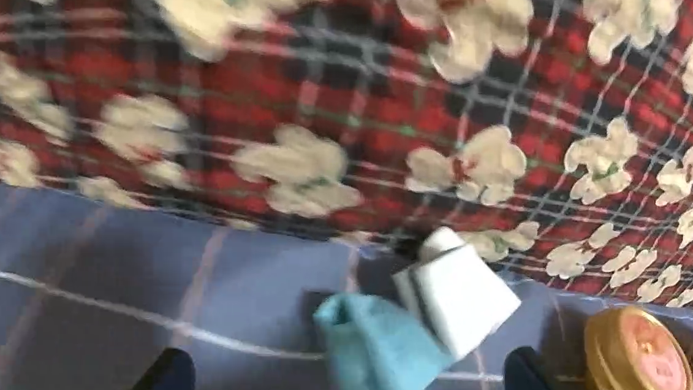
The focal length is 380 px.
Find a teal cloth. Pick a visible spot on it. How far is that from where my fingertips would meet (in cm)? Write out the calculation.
Where the fingertips would meet: at (347, 341), depth ≈ 13.1 cm
Teal cloth: at (384, 357), depth ≈ 17.9 cm
Ahead = object depth - fingertip depth = 17.9 - 13.1 = 4.8 cm
Right of the fingertips ≈ 1.8 cm
Down from the fingertips ≈ 2.1 cm
Total distance = sqrt(ahead^2 + right^2 + down^2) = sqrt(4.8^2 + 1.8^2 + 2.1^2) = 5.5 cm
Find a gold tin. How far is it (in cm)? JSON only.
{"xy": [639, 377], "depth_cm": 17.3}
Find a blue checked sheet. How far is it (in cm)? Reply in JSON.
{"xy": [34, 319], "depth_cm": 14.8}
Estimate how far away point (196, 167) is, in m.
0.208
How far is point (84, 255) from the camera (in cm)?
19.1
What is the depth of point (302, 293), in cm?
22.2
